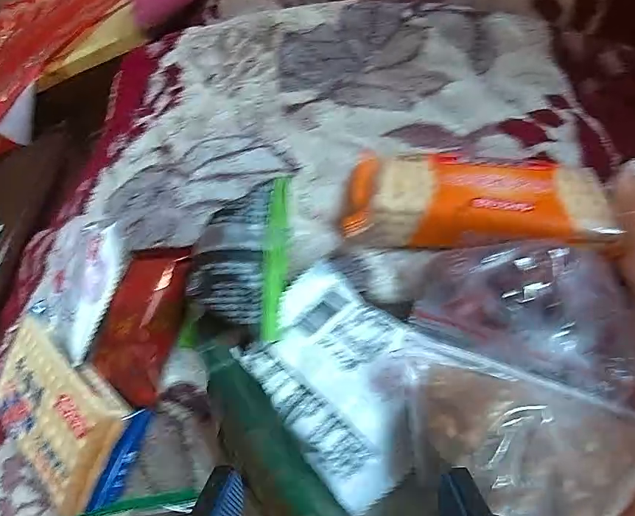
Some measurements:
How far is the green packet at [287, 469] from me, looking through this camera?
0.134m
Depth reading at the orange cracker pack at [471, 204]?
0.176m
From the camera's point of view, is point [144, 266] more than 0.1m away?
yes
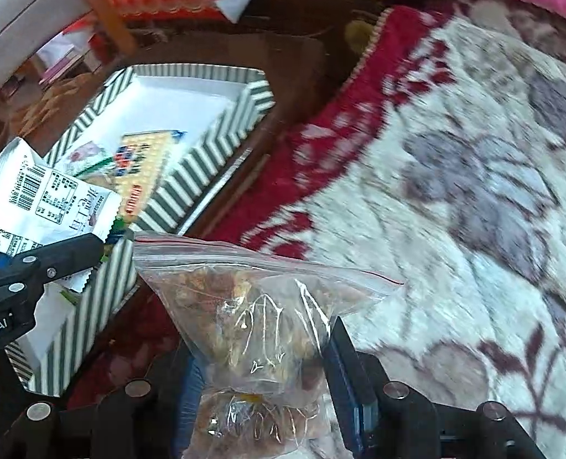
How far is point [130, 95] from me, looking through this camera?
0.388m
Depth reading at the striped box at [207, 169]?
0.265m
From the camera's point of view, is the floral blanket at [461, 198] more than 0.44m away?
no
